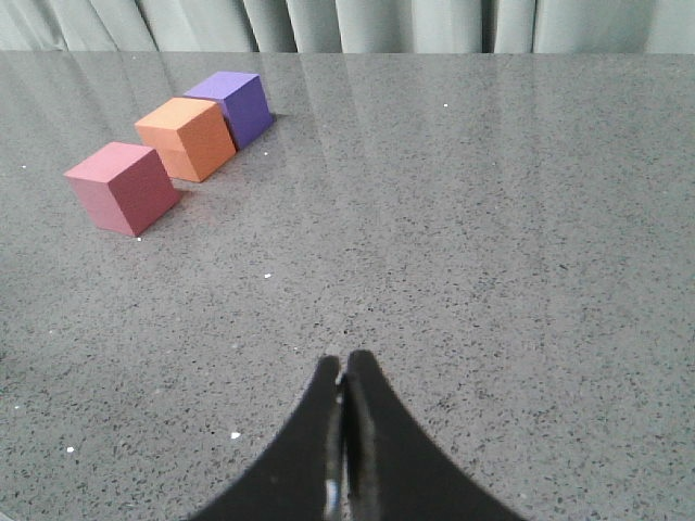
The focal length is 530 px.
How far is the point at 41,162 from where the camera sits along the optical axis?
2.145 ft

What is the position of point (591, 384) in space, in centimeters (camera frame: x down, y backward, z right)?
(7.4, -29.3, 13.4)

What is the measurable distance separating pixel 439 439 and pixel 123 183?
0.339 metres

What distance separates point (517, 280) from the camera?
361mm

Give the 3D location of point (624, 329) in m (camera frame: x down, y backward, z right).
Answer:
(0.048, -0.315, 0.164)

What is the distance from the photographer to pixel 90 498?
0.971 ft

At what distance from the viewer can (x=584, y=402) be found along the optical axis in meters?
0.285

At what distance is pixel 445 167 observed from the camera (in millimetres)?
482

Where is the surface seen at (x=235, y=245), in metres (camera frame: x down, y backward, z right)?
(-0.002, -0.450, -0.092)

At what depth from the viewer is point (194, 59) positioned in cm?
84.6

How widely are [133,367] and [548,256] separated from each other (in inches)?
11.63

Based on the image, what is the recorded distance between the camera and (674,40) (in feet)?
1.885

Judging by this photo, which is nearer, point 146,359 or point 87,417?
point 87,417

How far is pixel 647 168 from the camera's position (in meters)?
0.428

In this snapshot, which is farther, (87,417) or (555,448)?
(87,417)

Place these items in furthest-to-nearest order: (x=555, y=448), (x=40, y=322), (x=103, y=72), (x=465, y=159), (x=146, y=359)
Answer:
(x=103, y=72), (x=465, y=159), (x=40, y=322), (x=146, y=359), (x=555, y=448)

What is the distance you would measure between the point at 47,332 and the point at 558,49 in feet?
1.950

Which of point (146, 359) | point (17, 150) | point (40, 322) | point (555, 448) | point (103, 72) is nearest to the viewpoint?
point (555, 448)

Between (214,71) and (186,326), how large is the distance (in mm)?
513

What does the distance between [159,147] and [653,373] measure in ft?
1.518

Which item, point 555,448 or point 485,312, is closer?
point 555,448

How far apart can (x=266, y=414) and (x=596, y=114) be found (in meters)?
0.404

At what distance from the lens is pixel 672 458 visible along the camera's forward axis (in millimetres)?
255
